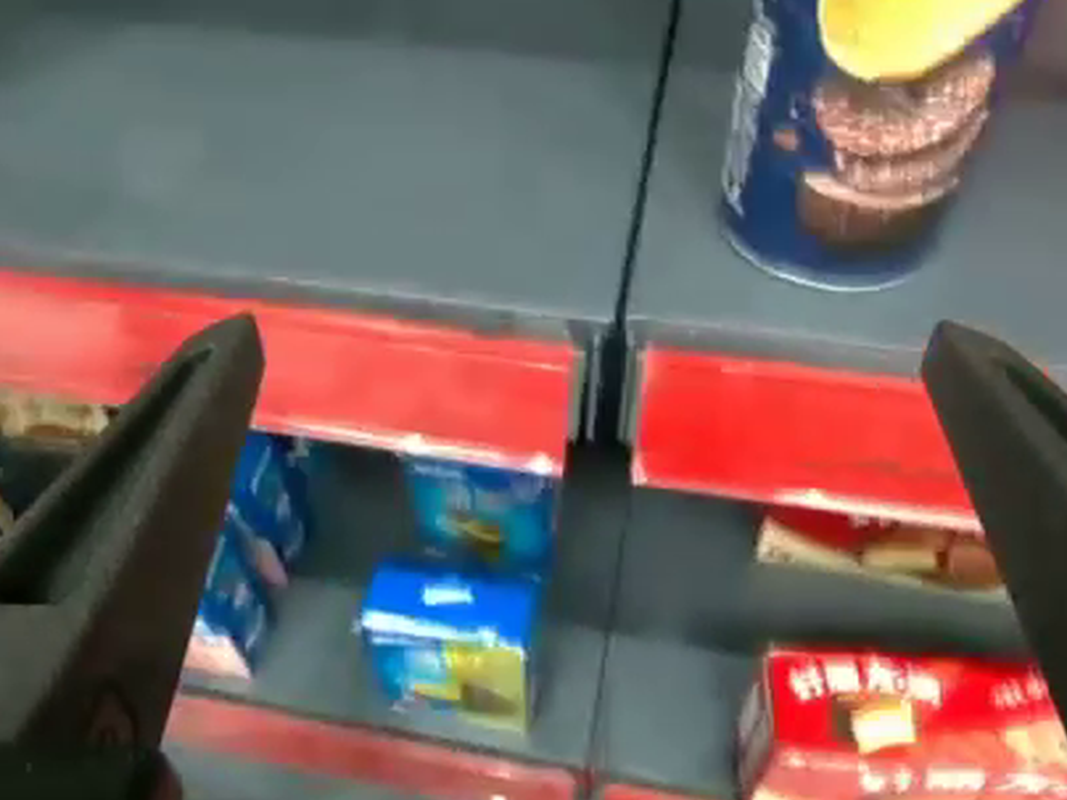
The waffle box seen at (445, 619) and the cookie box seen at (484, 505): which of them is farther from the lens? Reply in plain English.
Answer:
Of the waffle box seen at (445, 619) and the cookie box seen at (484, 505), the one sitting further away is the cookie box.
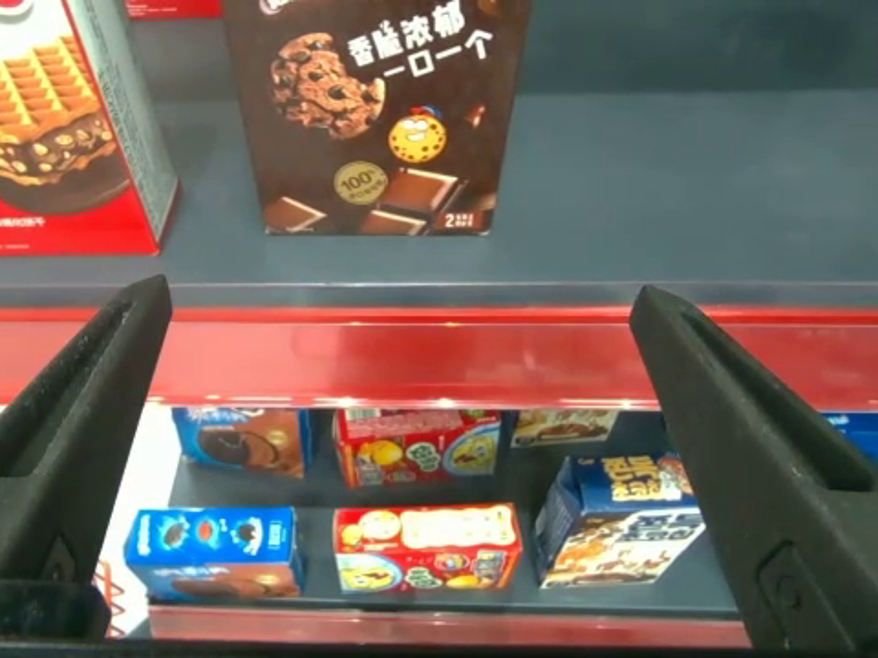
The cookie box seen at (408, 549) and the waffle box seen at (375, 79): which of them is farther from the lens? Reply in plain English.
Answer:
Of the cookie box seen at (408, 549) and the waffle box seen at (375, 79), the one sitting further away is the cookie box.
